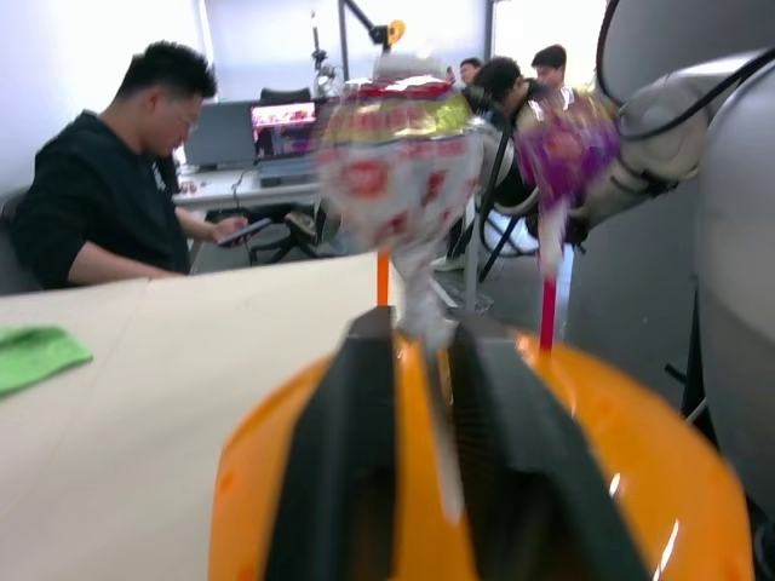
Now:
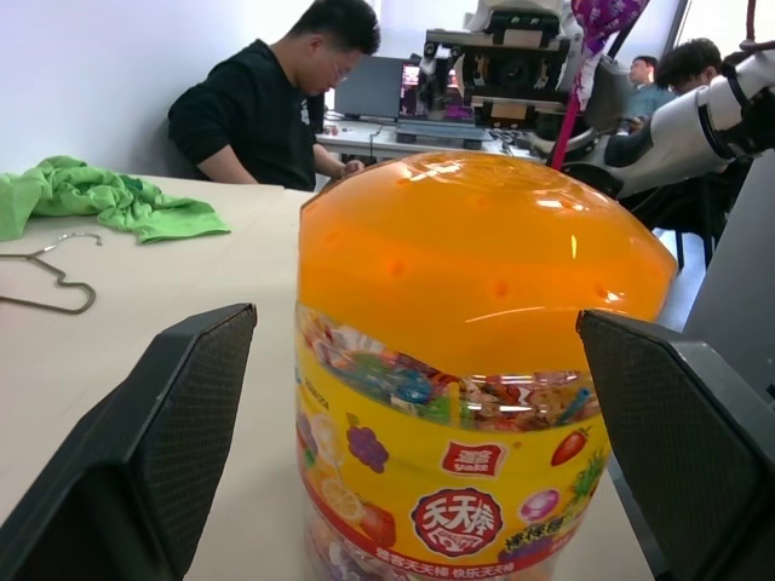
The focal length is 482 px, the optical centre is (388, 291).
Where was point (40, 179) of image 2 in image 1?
out of view
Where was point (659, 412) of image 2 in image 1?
on the gripper
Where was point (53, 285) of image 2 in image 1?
out of view
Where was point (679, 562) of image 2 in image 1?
on the gripper
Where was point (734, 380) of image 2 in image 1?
on the gripper
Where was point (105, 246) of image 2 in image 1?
out of view
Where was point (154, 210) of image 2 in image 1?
out of view
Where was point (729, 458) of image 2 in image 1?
on the gripper
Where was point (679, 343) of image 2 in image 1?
on the gripper
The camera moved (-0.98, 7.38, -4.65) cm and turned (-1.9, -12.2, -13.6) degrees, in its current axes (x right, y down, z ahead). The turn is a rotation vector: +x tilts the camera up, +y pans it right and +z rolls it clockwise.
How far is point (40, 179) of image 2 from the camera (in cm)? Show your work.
Match in image 1: out of view, so can't triangulate
Depth by eye ≈ 62.5 cm
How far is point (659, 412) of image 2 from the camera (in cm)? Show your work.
Match in image 1: it moves with the camera, so can't triangulate
Depth by eye ≈ 7.2 cm
